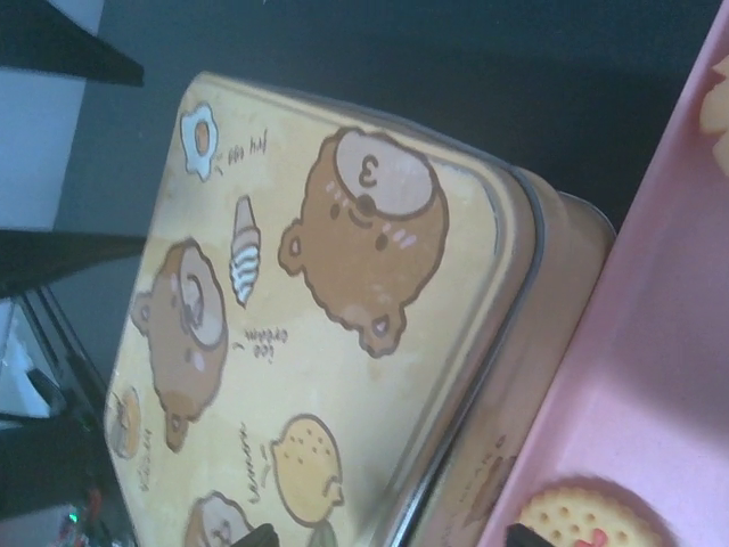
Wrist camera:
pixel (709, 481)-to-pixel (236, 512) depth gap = 3.6 centimetres
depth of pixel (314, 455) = 13.4 centimetres
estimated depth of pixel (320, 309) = 13.7 centimetres
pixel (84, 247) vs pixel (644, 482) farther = pixel (84, 247)
